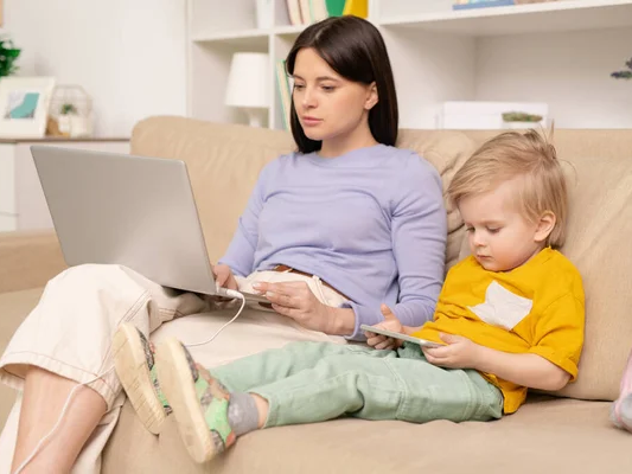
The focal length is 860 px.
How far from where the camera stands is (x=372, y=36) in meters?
1.63

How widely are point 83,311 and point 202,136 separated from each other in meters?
0.95

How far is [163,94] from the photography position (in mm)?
3270

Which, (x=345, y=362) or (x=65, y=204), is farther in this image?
(x=65, y=204)

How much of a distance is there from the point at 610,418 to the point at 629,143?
56cm

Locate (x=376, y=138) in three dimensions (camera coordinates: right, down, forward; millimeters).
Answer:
(122, -200, 1730)

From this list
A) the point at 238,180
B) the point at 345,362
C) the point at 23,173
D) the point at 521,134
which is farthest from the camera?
the point at 23,173

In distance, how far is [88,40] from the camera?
3503 millimetres

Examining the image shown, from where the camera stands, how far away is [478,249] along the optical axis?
4.48 ft

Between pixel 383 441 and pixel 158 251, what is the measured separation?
0.52m

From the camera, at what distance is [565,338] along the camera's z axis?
124 centimetres

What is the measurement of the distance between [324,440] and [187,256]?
404 mm

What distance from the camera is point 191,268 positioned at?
1348mm

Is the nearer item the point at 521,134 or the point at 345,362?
the point at 345,362

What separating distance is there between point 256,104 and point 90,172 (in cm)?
138

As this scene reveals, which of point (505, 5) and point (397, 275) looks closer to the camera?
point (397, 275)

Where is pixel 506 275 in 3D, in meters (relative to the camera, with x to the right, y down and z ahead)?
(0.30, 0.06, 1.34)

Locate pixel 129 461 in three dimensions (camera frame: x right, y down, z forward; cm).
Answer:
(-27, 33, 125)

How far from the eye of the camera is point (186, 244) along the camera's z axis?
1.32 meters

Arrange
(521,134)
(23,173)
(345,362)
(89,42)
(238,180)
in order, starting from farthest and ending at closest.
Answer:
(89,42), (23,173), (238,180), (521,134), (345,362)

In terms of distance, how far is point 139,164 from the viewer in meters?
1.30

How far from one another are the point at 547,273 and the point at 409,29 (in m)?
1.23

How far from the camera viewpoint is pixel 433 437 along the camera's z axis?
110 cm
